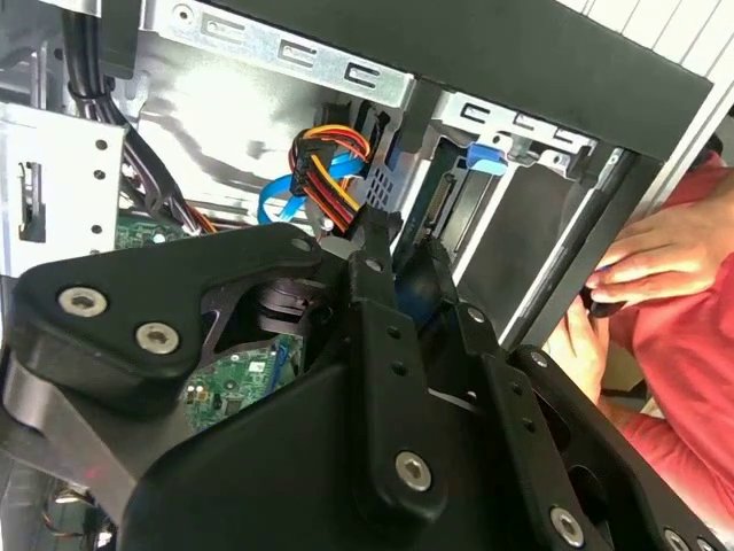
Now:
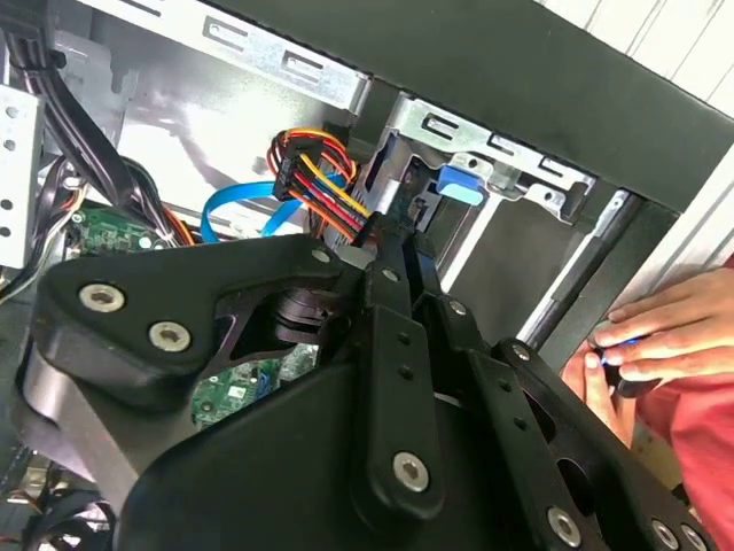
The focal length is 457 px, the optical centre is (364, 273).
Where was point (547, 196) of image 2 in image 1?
[555, 160]
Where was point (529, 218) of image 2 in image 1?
[526, 175]
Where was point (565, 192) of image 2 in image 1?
[572, 154]
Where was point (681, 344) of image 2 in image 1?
[647, 270]
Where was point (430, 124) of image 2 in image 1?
[467, 112]
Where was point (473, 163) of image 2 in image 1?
[496, 139]
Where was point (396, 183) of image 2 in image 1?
[427, 162]
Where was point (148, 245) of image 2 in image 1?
[162, 240]
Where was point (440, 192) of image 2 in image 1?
[470, 167]
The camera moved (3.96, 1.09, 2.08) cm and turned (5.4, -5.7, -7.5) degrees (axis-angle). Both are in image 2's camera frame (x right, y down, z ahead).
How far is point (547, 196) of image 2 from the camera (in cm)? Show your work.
Match in image 1: (555, 160)
Lens distortion: small
Corrected for the turn = (555, 160) rotated by (-5.4, 5.7, 7.5) degrees = (618, 230)
Parallax in x = 618 - 547 = 71 px
Pixels from centre = 618 - 364 = 254 px
Depth = (focal length * move right - pixels from centre * move ahead) / parallax = (457 * 3.96 - 254 * 2.08) / 71 = (1809.72 - 528.32) / 71 = 1281.4 / 71 = 18.0 cm
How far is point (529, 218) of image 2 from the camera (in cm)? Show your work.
Match in image 1: (526, 175)
Lens distortion: small
Corrected for the turn = (526, 175) rotated by (-5.4, 5.7, 7.5) degrees = (586, 241)
Parallax in x = 586 - 529 = 57 px
Pixels from centre = 586 - 364 = 222 px
Depth = (focal length * move right - pixels from centre * move ahead) / parallax = (457 * 3.96 - 222 * 2.08) / 57 = (1809.72 - 461.76) / 57 = 1347.96 / 57 = 23.6 cm
